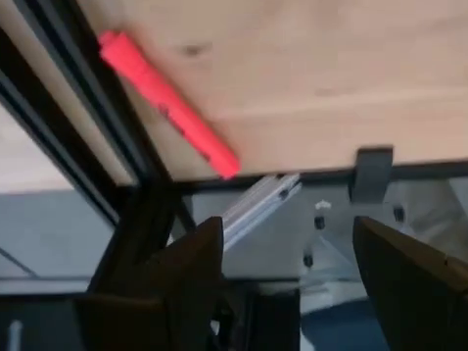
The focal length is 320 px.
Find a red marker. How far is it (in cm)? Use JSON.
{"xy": [120, 55], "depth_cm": 18.2}
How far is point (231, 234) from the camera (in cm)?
23.8
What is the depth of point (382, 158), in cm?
23.2
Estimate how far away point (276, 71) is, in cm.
19.5
